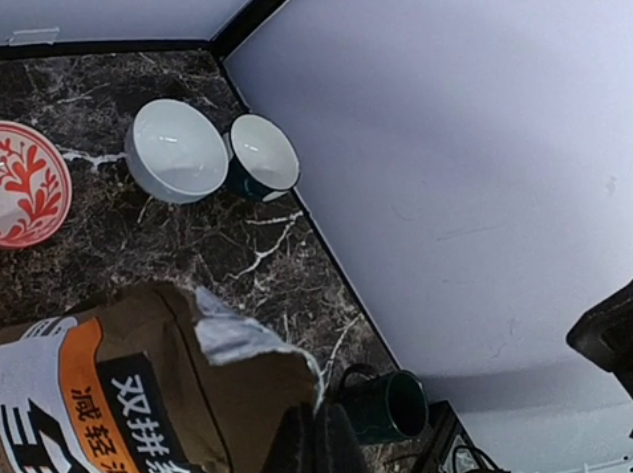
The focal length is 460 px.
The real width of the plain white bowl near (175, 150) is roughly 11.3 centimeters.
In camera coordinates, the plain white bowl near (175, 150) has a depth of 49.9 centimeters.
